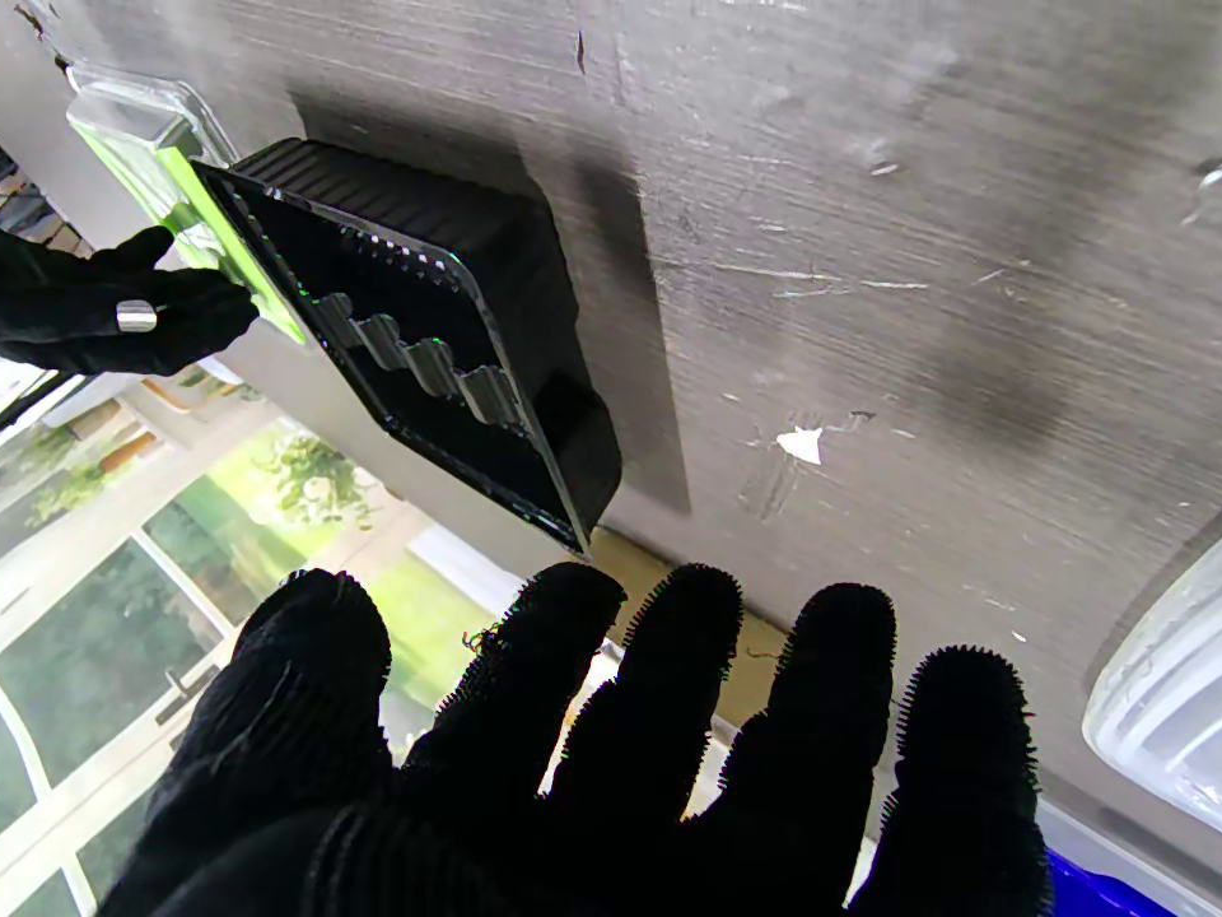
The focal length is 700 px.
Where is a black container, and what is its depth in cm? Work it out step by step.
Pixel: (462, 383)
Edges: (335, 147), (606, 505)
Size in the image = sqrt((606 - 335)^2 + (505 - 147)^2) = 449 px
Real size: about 15.6 cm
Distance from the camera = focal length * real size / size in the image = 700 * 15.6 / 449 = 24.3 cm
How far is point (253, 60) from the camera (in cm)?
24.0
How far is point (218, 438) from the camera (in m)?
0.86
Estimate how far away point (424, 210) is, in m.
0.18
